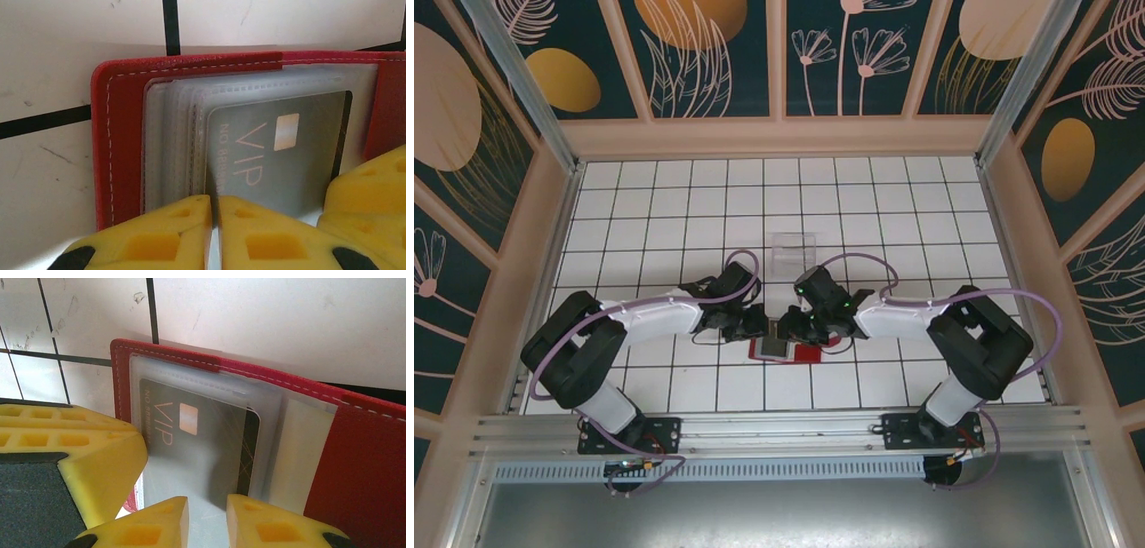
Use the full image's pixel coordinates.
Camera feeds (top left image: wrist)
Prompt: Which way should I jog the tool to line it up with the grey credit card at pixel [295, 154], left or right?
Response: right

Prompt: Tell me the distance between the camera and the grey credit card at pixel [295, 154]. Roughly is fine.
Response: 10 cm

